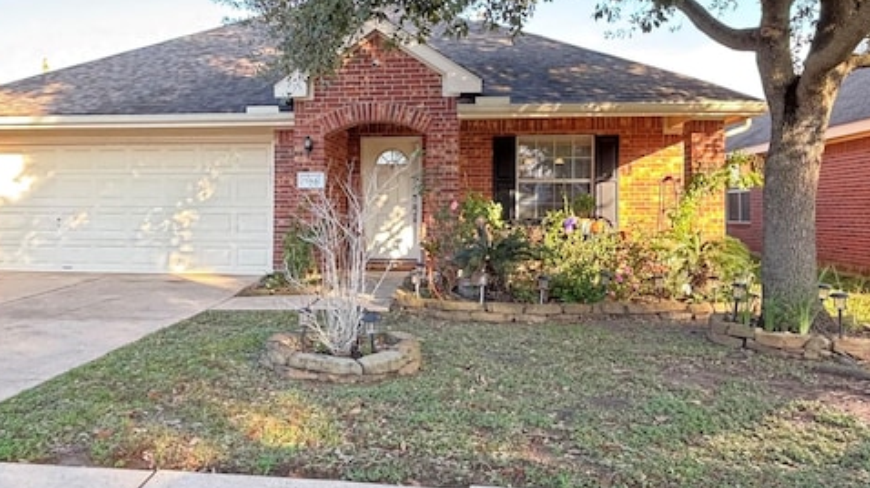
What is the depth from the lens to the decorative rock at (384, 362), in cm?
505.1
